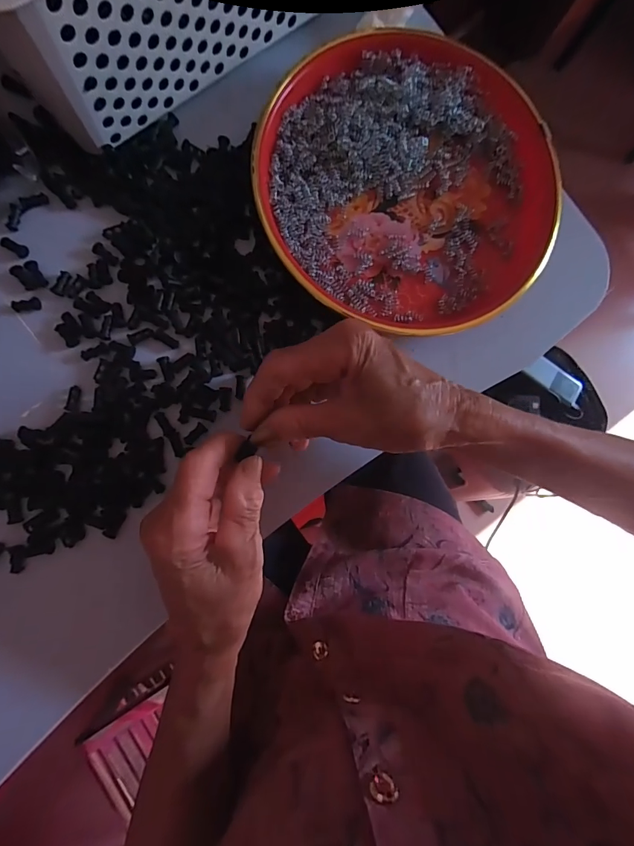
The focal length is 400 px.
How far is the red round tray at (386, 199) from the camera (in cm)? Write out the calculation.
Edges: (251, 178), (560, 178)
Real size ≈ 22.6 cm
Apparent size = 560 − 251 = 309 px
Distance = focal length × real size ÷ apparent size = 400 × 22.6 ÷ 309 = 29.3 cm
